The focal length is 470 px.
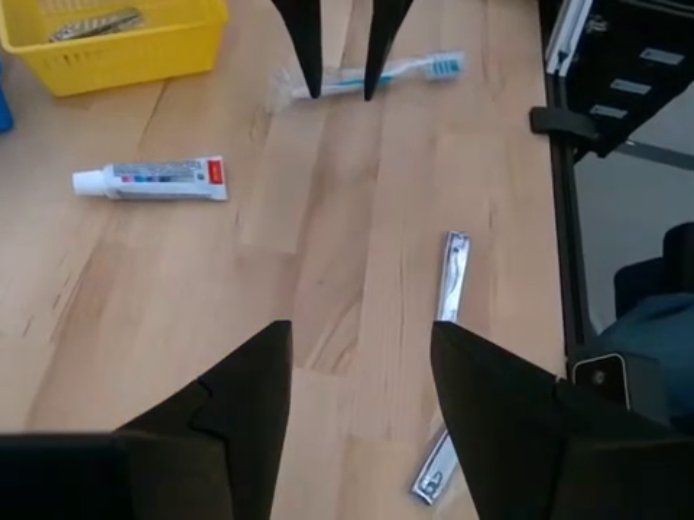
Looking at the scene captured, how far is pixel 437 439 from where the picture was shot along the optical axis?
29.5cm

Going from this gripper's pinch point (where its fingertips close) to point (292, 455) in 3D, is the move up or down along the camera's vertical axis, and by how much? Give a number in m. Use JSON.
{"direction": "down", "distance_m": 0.096}

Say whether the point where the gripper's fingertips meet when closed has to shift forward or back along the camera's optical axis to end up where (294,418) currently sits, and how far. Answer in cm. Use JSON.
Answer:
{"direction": "forward", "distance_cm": 17.4}

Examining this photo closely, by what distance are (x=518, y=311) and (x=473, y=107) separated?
0.627ft

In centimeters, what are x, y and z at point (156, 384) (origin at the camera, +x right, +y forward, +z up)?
(-11.5, 27.6, -7.6)

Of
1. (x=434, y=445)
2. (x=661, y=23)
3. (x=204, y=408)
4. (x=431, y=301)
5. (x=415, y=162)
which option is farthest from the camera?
(x=661, y=23)

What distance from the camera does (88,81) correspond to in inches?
13.53

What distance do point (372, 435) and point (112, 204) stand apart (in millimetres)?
236

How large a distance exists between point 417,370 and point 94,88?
320 millimetres

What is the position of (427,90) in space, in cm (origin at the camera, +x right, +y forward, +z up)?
(7.1, 42.4, 15.2)

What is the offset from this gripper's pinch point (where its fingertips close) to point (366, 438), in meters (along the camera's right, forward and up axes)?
(0.008, 0.177, -0.090)

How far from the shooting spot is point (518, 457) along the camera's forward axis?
0.069 m

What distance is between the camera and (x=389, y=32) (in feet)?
0.932

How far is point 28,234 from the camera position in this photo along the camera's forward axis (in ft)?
0.985

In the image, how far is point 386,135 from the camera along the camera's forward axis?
393 mm

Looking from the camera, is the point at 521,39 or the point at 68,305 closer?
the point at 68,305

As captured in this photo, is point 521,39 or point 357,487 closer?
point 357,487

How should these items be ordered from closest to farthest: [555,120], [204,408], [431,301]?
[204,408]
[431,301]
[555,120]

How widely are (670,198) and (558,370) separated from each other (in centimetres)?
153.8

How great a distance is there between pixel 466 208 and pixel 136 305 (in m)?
0.253

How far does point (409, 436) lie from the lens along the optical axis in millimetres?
292

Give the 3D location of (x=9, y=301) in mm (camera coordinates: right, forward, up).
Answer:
(-212, 280, -26)

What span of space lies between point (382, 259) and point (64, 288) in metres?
0.214

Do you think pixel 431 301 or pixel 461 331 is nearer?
pixel 461 331

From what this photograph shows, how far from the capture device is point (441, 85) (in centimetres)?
42.9

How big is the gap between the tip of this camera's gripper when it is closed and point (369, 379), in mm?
202

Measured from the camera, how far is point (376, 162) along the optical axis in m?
0.378
